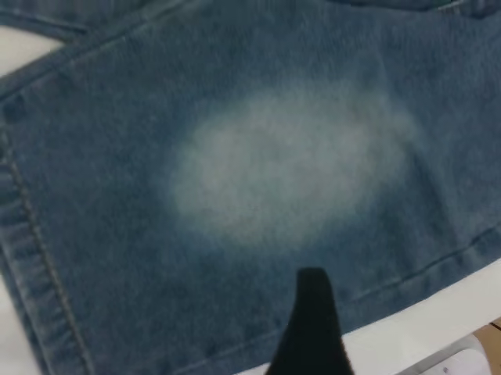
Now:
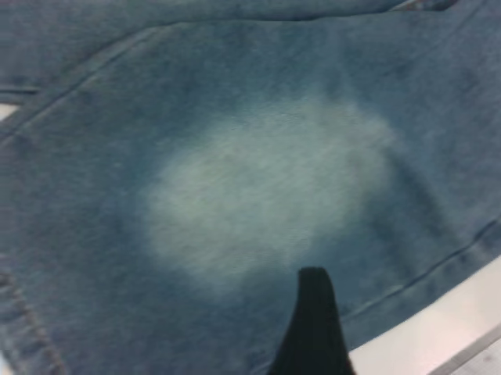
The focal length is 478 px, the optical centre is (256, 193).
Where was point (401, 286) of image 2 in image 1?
[400, 278]
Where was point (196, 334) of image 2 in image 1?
[203, 297]
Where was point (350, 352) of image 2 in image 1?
[345, 338]
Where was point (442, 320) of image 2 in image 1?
[431, 317]
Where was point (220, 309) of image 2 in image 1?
[229, 276]
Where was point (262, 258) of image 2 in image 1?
[276, 232]
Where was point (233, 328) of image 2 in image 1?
[239, 296]
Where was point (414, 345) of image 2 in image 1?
[402, 337]
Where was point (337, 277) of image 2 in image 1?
[342, 261]
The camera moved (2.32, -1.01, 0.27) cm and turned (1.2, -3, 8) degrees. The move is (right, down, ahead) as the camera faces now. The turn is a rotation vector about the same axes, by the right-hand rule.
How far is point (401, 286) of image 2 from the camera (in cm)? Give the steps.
In image 1: (400, 278)
Lens distortion: small
Corrected for the turn = (400, 278) rotated by (-1.2, 3, -8) degrees = (440, 267)
Disparity in x = 440 - 401 = 39 px
Pixels from centre = 440 - 256 = 184 px
Depth = (focal length * move right - pixels from centre * move ahead) / disparity = (478 * 2.32 - 184 * 0.27) / 39 = (1108.96 - 49.68) / 39 = 1059.28 / 39 = 27.2 cm
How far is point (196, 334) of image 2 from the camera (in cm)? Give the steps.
In image 1: (203, 297)
Lens distortion: small
Corrected for the turn = (203, 297) rotated by (-1.2, 3, -8) degrees = (244, 312)
Disparity in x = 244 - 196 = 48 px
Pixels from centre = 244 - 256 = -12 px
Depth = (focal length * move right - pixels from centre * move ahead) / disparity = (478 * 2.32 - (-12) * 0.27) / 48 = (1108.96 - (-3.24)) / 48 = 1112.2 / 48 = 23.2 cm
